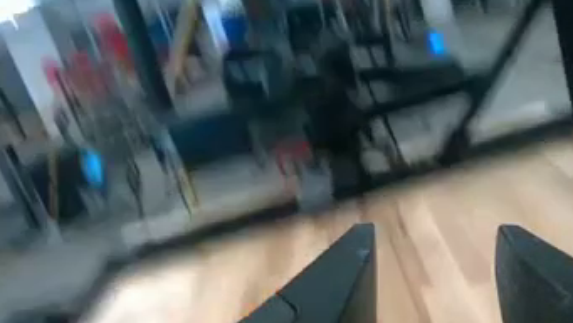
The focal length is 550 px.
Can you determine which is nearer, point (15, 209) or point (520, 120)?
point (520, 120)

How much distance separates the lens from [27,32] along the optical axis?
145.93 inches

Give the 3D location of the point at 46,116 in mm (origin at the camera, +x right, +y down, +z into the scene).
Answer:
(-1538, -295, 3895)

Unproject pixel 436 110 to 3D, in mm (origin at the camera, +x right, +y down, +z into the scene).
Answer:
(226, -78, 797)

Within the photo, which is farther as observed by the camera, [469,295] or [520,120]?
[520,120]

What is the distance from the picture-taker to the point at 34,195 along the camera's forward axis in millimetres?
4004

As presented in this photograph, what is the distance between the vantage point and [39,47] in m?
3.738

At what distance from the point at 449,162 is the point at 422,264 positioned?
265 millimetres

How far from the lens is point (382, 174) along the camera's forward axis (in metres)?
0.746

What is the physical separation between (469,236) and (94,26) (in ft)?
11.755

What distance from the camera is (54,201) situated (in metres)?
3.832

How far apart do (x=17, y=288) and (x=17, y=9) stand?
1718 mm

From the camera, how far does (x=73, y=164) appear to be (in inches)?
149.45

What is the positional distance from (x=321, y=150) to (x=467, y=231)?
0.907ft

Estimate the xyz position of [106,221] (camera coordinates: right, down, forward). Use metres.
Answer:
(-1.068, 0.362, 3.580)

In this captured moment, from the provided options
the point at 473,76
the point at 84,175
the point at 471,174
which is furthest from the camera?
the point at 84,175

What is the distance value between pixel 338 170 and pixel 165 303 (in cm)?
28.5

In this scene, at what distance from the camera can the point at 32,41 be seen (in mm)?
3725

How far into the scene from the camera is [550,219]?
0.499 meters

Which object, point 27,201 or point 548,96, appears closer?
point 548,96

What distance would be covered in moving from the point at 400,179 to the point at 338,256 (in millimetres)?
640

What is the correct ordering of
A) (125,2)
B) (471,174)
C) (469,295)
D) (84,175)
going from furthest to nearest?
1. (84,175)
2. (125,2)
3. (471,174)
4. (469,295)

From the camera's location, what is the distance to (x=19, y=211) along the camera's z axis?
13.224 ft
